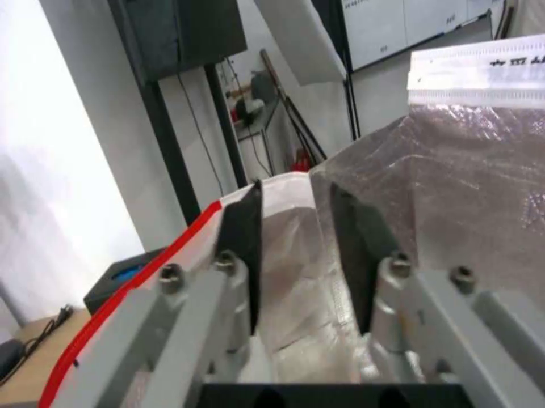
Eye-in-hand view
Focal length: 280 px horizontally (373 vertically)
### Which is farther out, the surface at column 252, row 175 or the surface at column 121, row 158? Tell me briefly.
I'd go with the surface at column 252, row 175.

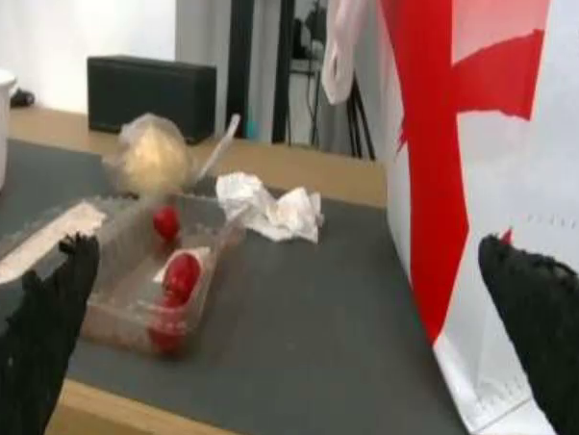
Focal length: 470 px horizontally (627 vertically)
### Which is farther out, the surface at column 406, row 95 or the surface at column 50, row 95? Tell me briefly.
I'd go with the surface at column 50, row 95.

